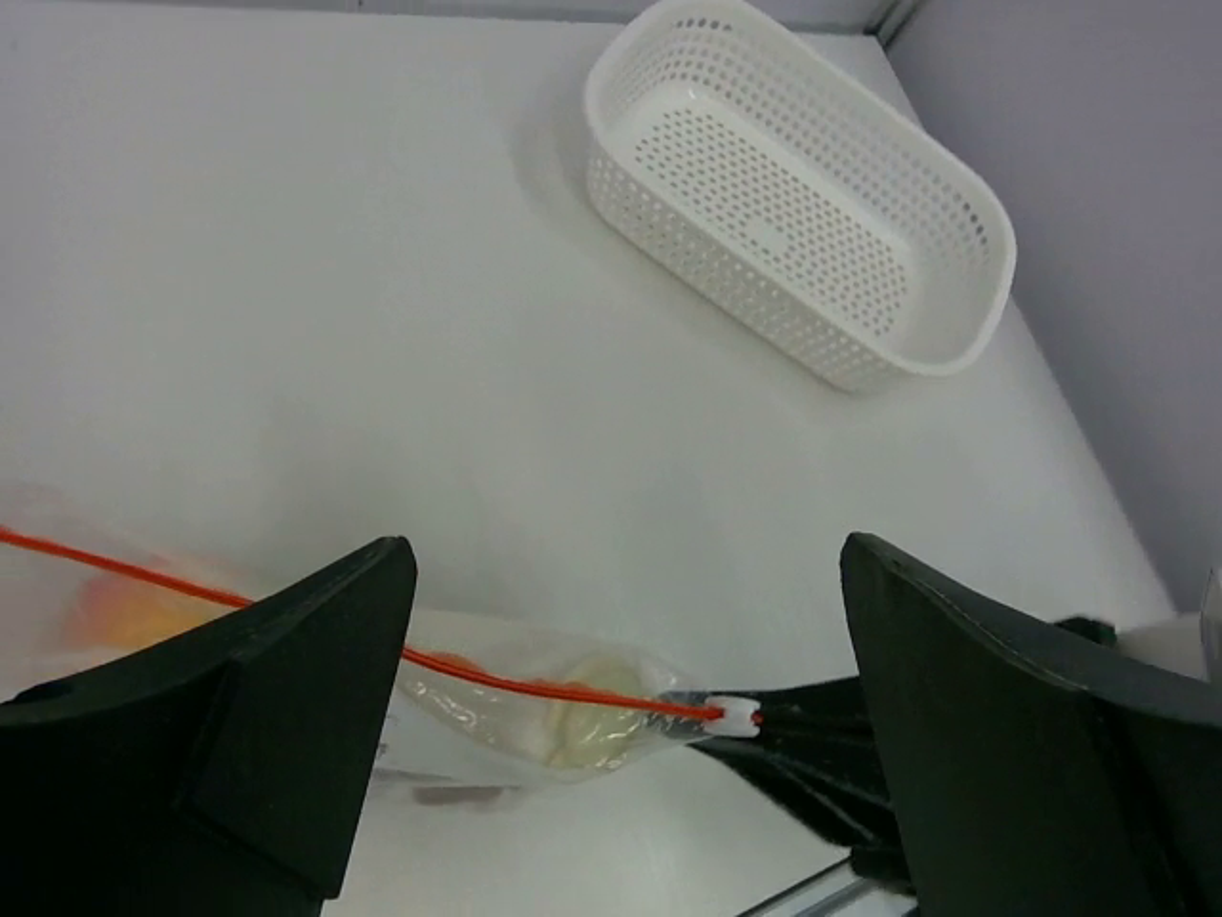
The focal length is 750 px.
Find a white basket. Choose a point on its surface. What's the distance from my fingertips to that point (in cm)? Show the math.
Where the fingertips would meet: pixel (625, 556), depth ≈ 14.9 cm
White basket: pixel (749, 163), depth ≈ 66.1 cm
Forward = object depth - fingertip depth = 66.1 - 14.9 = 51.2 cm
Right of the fingertips ≈ 11.4 cm
Down from the fingertips ≈ -28.3 cm
Distance = √(forward² + right² + down²) = √(51.2² + 11.4² + (-28.3)²) = 59.6 cm
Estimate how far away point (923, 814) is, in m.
0.11
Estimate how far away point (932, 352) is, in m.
0.59
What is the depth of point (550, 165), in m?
0.59
